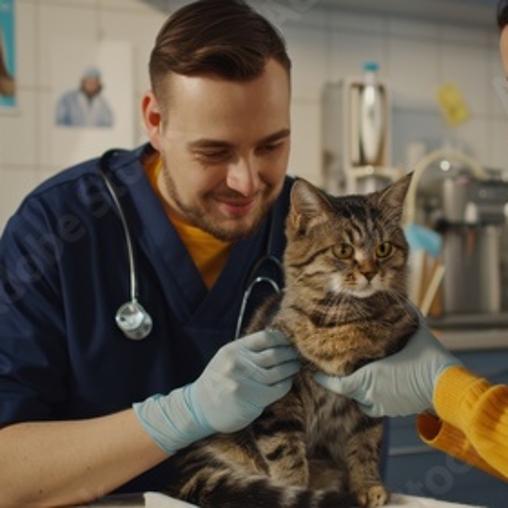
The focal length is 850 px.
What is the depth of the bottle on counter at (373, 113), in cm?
259.0
